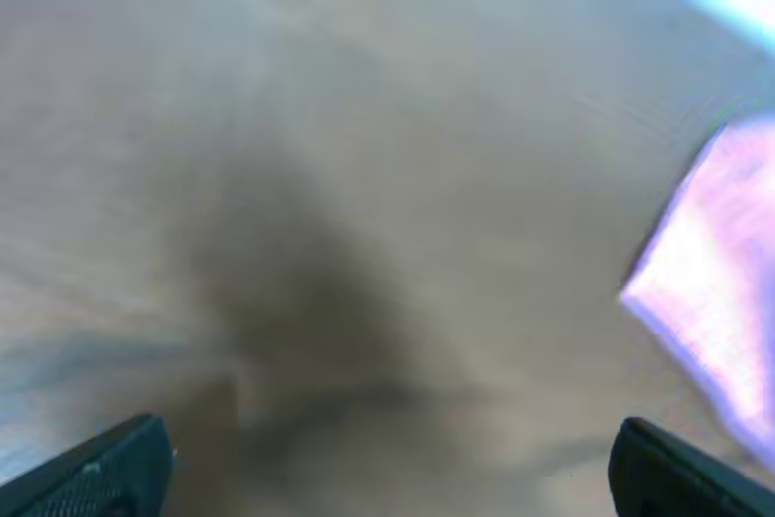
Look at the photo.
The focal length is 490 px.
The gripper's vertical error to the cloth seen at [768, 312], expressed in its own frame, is 10.4 centimetres down.
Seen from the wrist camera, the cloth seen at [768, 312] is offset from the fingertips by 27.0 centimetres to the right.
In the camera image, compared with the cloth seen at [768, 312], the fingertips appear lower.
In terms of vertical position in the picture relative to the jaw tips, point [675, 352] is further up.
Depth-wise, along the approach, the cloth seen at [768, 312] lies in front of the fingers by 21.9 centimetres.
